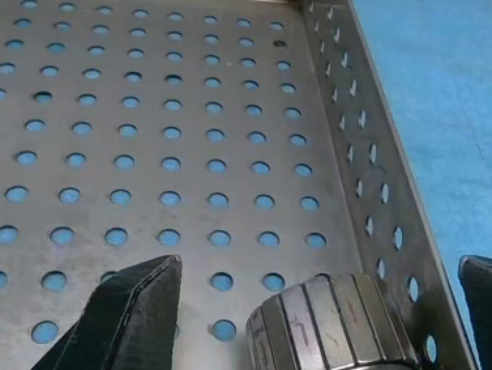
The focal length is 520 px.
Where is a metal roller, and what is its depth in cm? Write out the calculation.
Location: (332, 347)
Edge pixels: (252, 362), (407, 337)
Apparent span = √((407 − 252)² + (362 − 337)²) = 157 px
True span ≈ 3.4 cm
Distance from the camera = focal length × true span ÷ apparent span = 520 × 3.4 ÷ 157 = 11.3 cm
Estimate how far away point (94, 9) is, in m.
0.214
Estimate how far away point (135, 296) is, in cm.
8.0
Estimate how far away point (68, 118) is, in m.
0.174
